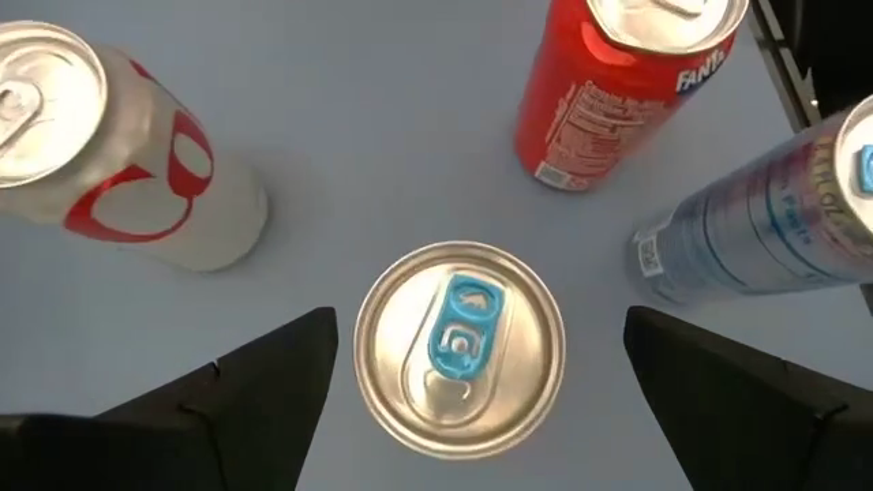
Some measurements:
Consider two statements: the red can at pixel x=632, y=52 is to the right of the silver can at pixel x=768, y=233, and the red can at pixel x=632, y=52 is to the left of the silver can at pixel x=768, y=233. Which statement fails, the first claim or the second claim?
The first claim.
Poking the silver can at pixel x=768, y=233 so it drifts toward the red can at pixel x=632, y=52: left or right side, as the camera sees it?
Right.
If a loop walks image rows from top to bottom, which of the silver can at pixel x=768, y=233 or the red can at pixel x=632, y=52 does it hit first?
The red can.
